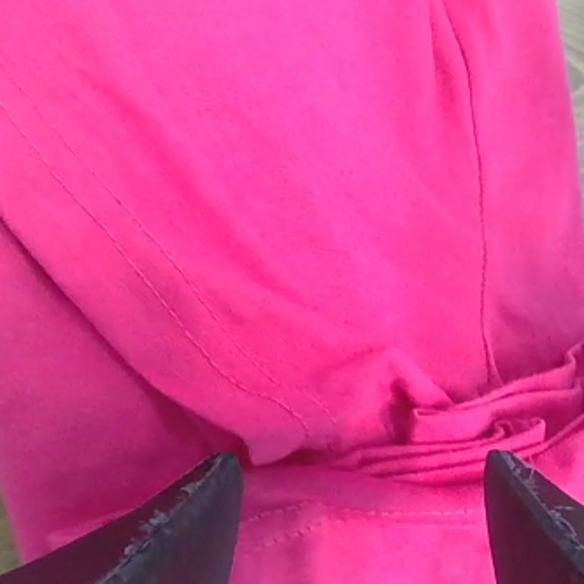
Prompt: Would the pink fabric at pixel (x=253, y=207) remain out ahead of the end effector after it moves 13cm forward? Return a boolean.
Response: False

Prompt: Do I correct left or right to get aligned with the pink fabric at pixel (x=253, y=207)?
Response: Left.

